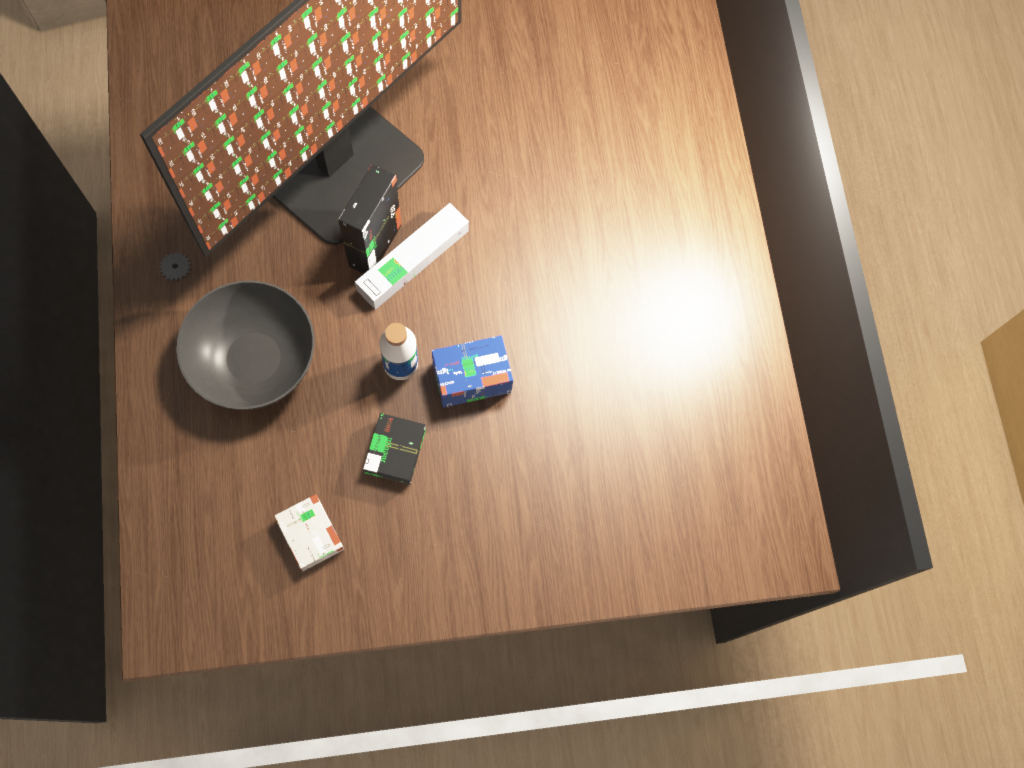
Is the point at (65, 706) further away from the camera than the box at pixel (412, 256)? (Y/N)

Y

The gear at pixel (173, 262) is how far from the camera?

Approximately 1.72 m

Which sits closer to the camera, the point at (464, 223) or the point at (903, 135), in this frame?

The point at (464, 223)

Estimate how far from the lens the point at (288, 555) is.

Approximately 1.60 m

